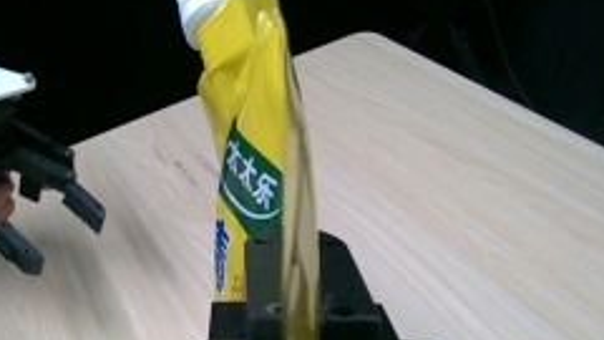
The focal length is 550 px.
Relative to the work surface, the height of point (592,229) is 0.0 cm.
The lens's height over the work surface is 34.5 cm.
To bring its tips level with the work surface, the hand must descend 26.0 cm.
